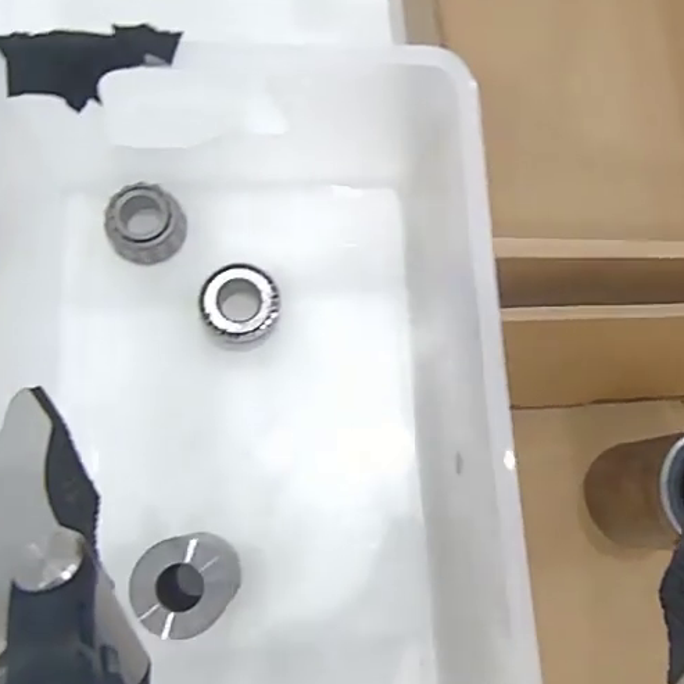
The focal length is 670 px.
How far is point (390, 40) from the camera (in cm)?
36.9
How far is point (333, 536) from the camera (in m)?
0.31
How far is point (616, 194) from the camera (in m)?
0.36
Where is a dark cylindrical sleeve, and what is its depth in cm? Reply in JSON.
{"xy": [634, 491], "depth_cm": 28.3}
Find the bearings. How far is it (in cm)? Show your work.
Location: (147, 221)
Opposite edges: (118, 192), (169, 256)
Span in the image = √((169 - 118)² + (256 - 192)²) = 82 px
Physical span ≈ 3.9 cm
Depth = focal length × physical span / span in the image = 670 × 3.9 / 82 = 31.9 cm
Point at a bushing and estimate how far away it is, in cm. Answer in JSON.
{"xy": [186, 586], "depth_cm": 25.8}
